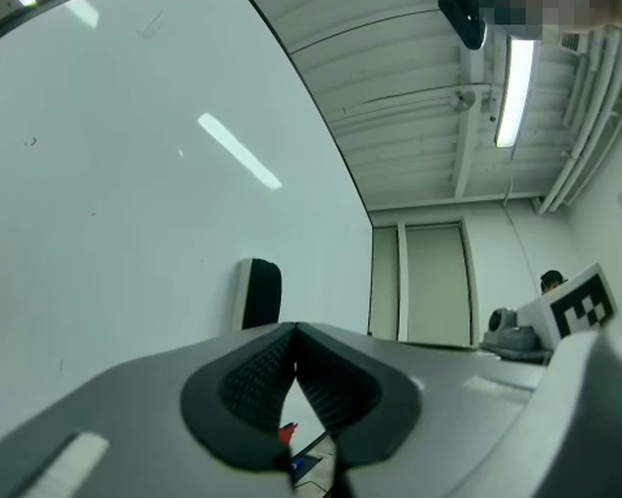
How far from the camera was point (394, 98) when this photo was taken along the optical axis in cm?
103.5

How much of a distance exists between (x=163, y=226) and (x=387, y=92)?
1.66 meters

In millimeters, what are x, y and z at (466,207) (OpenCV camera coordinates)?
(1793, -441, 1919)

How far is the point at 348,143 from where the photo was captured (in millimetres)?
1628

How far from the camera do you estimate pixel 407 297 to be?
6.209 feet

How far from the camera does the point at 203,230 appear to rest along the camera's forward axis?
18.4cm

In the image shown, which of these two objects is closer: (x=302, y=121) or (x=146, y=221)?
(x=146, y=221)

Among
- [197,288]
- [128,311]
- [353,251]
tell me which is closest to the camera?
[128,311]

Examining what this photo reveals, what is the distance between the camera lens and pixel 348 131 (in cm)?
151.3

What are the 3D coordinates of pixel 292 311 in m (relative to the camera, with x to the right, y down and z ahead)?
(-0.031, 0.106, 0.326)

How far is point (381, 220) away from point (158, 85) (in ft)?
7.77

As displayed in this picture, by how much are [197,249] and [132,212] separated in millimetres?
71

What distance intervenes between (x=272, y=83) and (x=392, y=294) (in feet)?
6.94

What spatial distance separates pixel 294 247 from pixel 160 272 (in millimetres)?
219

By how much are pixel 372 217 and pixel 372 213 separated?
0.191 ft

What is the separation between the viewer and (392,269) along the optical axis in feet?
6.89

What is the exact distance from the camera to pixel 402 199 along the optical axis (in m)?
2.09

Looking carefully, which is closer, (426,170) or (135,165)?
(135,165)

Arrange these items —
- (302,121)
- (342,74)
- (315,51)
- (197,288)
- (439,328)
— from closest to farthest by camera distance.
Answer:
(197,288)
(302,121)
(315,51)
(342,74)
(439,328)

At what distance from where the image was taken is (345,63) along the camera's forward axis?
99.9 cm

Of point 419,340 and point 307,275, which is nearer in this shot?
point 307,275

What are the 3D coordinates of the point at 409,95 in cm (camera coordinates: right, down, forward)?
(65.4, -97.2, 98.4)

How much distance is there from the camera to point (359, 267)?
2.323 ft
